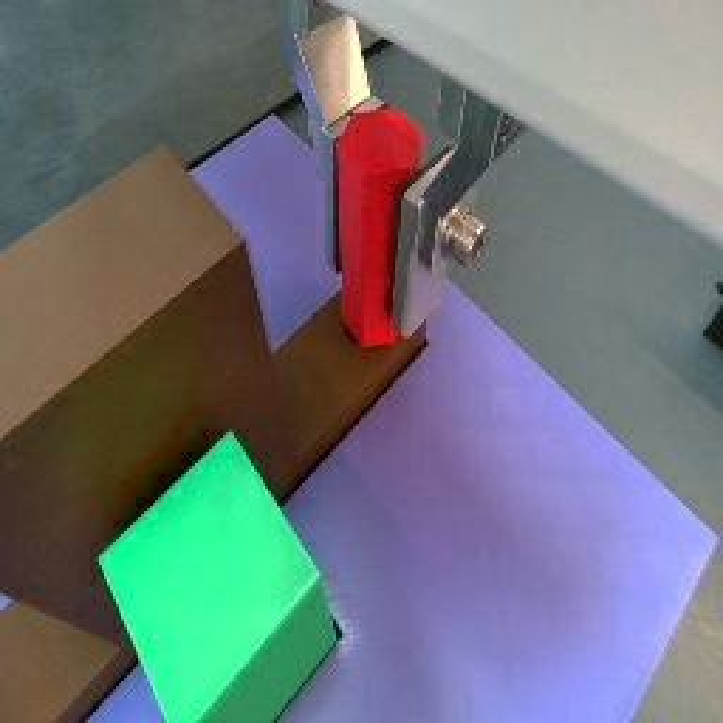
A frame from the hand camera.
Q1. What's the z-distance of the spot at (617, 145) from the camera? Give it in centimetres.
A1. 5.7 cm

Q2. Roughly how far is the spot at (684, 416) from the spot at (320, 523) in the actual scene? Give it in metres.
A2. 0.185 m

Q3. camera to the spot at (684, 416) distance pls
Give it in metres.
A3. 0.210 m

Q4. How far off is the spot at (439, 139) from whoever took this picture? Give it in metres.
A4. 0.304 m

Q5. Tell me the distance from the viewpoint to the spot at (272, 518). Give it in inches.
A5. 3.3 in

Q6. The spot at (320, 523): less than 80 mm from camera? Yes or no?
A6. No

